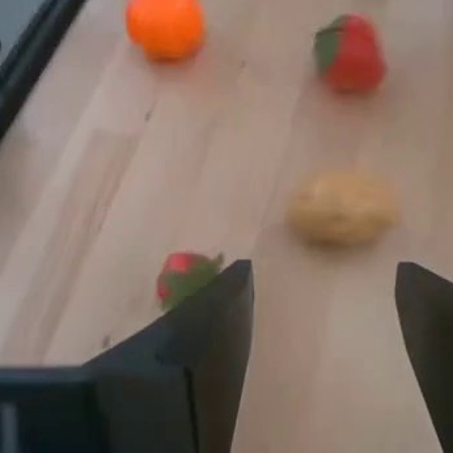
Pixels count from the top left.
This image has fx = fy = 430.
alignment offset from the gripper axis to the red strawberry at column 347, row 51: 0.025 metres right, then 0.058 metres up
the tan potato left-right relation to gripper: Right
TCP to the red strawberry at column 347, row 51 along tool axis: 0.184 metres
